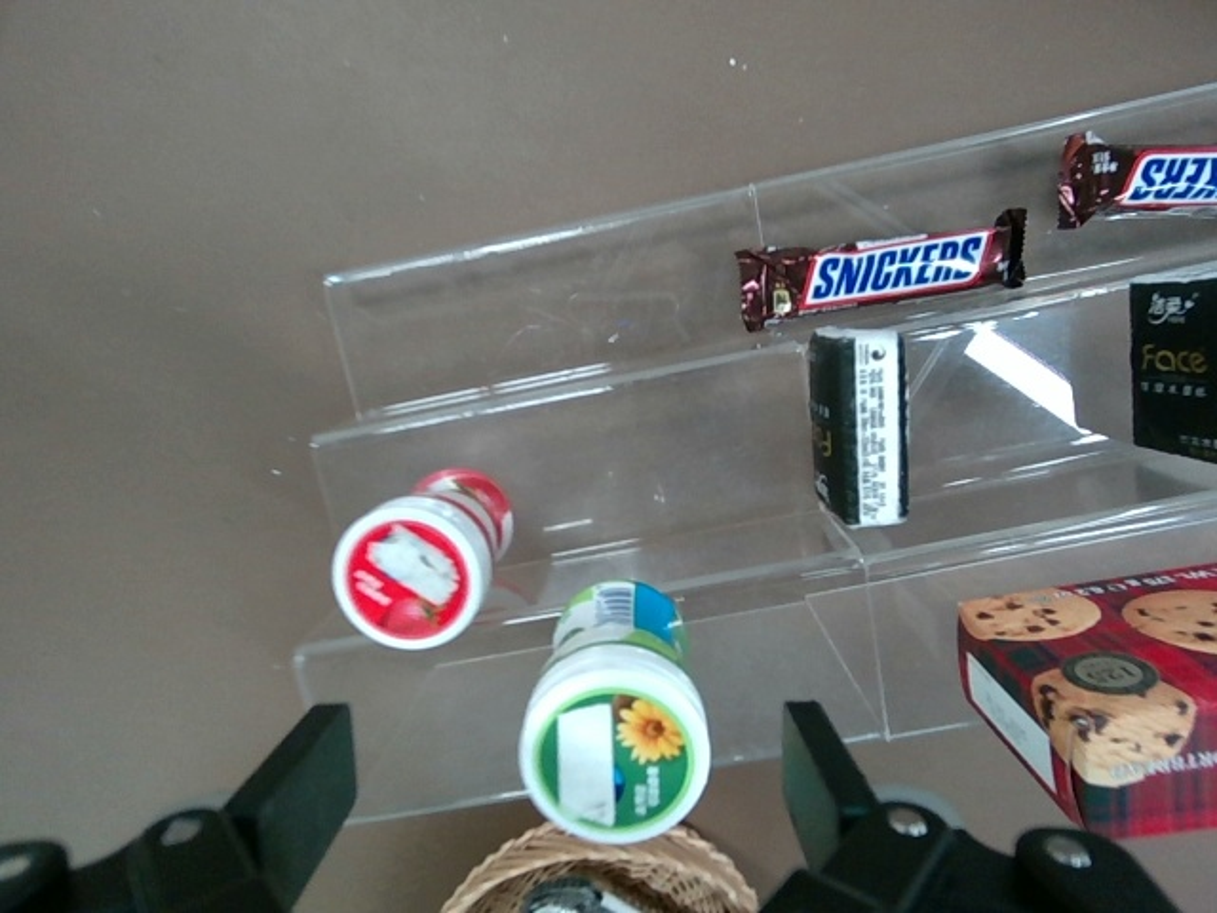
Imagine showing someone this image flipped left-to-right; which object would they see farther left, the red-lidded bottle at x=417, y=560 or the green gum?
The green gum.

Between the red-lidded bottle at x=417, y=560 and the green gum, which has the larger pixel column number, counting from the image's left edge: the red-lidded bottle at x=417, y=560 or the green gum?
The green gum.

